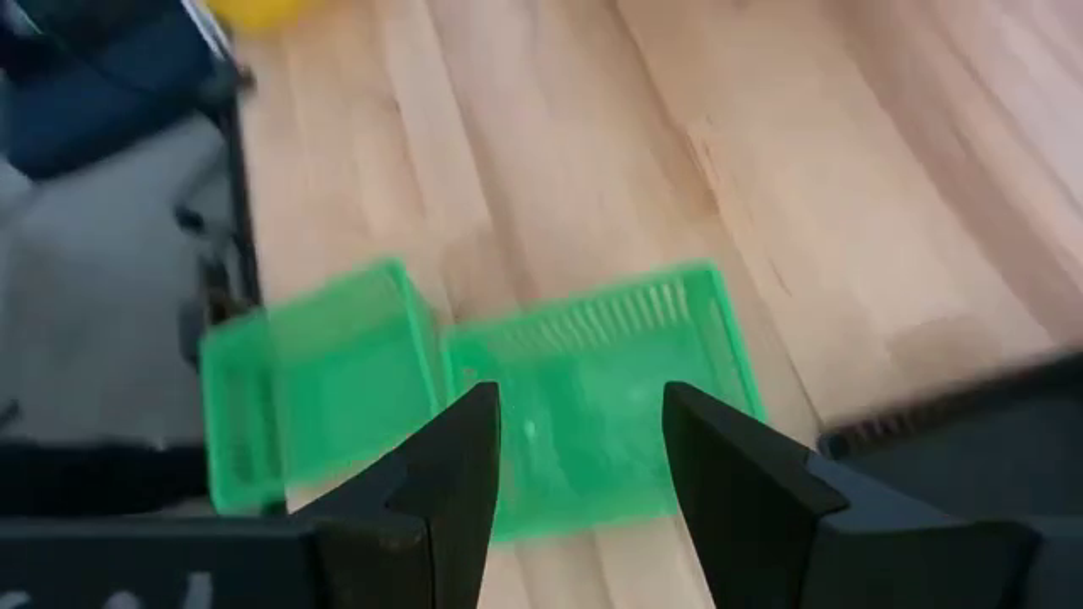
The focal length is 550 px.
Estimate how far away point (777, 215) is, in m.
0.326
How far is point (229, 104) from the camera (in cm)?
50.2
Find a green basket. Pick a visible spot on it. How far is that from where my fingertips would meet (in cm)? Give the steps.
Where the fingertips would meet: pixel (588, 401), depth: about 10.9 cm
Green basket: pixel (581, 357), depth: about 33.5 cm
Ahead = object depth - fingertip depth = 33.5 - 10.9 = 22.6 cm
Right of the fingertips: about 1.7 cm
Down from the fingertips: about 1.2 cm
Distance = sqrt(ahead^2 + right^2 + down^2) = sqrt(22.6^2 + 1.7^2 + 1.2^2) = 22.7 cm
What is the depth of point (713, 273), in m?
0.269
